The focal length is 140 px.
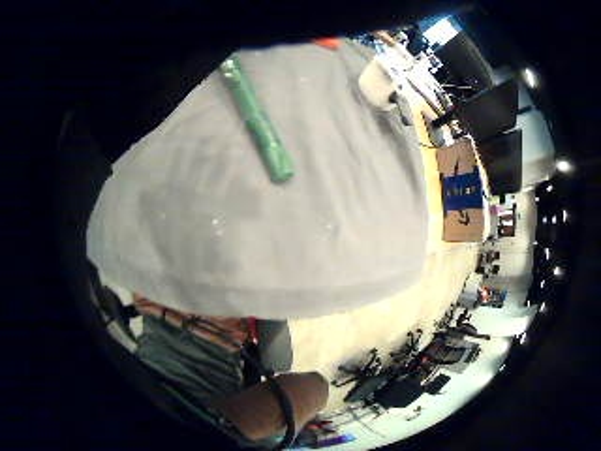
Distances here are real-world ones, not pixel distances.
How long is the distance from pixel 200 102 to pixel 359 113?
0.930 ft

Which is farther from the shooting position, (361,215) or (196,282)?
(361,215)

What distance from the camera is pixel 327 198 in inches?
8.02

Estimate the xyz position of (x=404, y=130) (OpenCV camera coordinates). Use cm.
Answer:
(25.5, -18.9, 29.1)

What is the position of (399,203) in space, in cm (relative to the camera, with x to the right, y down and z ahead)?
(19.1, -0.3, 25.7)

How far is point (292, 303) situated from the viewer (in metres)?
0.167

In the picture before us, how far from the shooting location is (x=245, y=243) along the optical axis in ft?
0.523

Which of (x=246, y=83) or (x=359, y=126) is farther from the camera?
(x=359, y=126)

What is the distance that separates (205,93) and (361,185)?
0.946 feet

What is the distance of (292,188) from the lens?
18.6 cm

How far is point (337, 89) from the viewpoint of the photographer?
0.785 ft

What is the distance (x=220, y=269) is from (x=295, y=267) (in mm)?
92

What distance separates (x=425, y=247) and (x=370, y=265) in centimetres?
19.9

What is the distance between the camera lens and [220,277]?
5.66 inches

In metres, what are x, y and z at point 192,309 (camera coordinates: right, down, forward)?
(-0.140, 0.131, 0.126)

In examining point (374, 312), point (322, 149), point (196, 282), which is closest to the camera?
point (196, 282)

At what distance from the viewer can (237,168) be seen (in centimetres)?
16.6

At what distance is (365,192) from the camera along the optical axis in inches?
9.06

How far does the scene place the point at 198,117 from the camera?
14.9cm

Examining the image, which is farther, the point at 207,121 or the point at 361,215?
the point at 361,215

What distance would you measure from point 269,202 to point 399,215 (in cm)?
24.6

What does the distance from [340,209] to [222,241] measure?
0.163 meters

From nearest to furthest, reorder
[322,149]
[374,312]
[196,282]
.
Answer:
[196,282] → [322,149] → [374,312]
